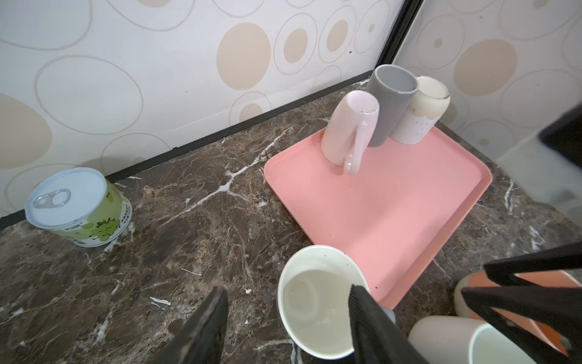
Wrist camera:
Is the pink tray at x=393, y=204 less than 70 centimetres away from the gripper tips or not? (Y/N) Y
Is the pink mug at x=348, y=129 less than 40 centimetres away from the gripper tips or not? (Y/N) Y
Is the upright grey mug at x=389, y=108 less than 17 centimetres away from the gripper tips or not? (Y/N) N
